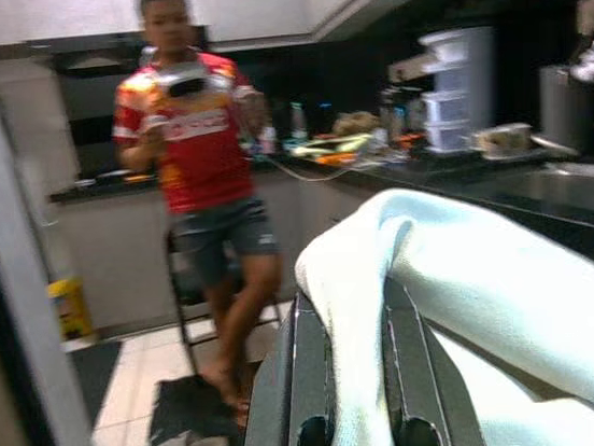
| the spot at pixel (x=590, y=318) depth from viewpoint | 9 cm |
| Euclidean the spot at pixel (x=325, y=437)–the spot at pixel (x=590, y=318) | 6 cm |
| the spot at pixel (x=17, y=363) z distance from camera | 84 cm |
| d_depth(the spot at pixel (x=434, y=42), the spot at pixel (x=28, y=431)) | 45 cm |
| more remote of the spot at pixel (x=325, y=437) and the spot at pixel (x=495, y=169) | the spot at pixel (x=495, y=169) |
